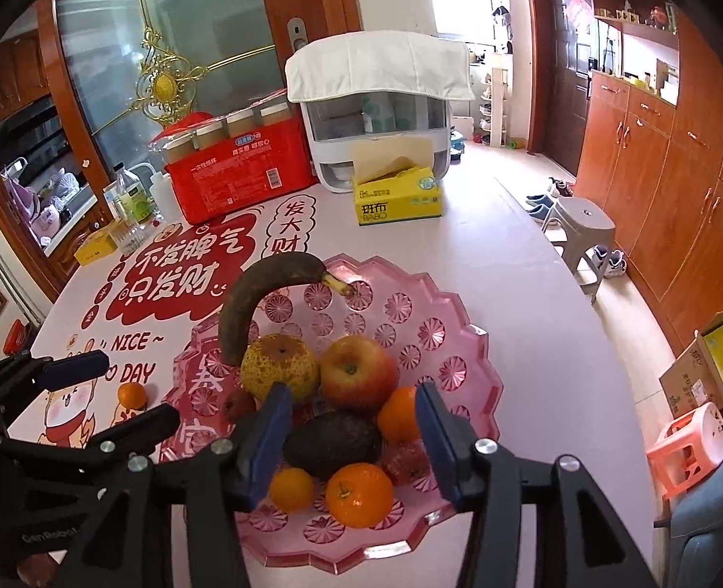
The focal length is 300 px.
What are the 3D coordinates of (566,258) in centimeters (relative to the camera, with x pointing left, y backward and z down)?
(-90.6, -108.1, -16.8)

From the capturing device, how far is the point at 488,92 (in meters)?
2.31

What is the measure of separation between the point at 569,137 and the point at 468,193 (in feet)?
8.58

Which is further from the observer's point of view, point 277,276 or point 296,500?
point 277,276

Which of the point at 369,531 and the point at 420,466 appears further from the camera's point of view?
the point at 420,466

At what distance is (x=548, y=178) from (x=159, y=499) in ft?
8.59

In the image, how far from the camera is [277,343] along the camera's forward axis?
0.25 meters

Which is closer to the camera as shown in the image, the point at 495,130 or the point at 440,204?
the point at 440,204

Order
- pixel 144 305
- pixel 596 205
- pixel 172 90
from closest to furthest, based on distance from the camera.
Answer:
pixel 144 305 < pixel 172 90 < pixel 596 205

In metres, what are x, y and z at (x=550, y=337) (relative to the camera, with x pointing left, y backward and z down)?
(-0.214, -0.283, 0.046)

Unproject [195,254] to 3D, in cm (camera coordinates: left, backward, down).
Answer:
(30.5, -48.4, -7.6)

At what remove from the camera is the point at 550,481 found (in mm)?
61

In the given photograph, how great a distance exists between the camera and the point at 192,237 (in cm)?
53.2

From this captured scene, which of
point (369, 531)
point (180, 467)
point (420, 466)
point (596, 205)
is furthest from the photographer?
point (596, 205)

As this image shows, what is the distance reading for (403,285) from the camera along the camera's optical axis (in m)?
0.28

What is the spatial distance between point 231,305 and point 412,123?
416 millimetres

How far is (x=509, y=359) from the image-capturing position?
0.28m

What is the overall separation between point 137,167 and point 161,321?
49.8cm

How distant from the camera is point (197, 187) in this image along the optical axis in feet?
1.65

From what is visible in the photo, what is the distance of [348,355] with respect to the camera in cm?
23.5

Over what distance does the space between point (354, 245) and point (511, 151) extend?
291.8 centimetres

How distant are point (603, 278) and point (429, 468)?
66.62 inches

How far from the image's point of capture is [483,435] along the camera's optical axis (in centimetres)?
17.0
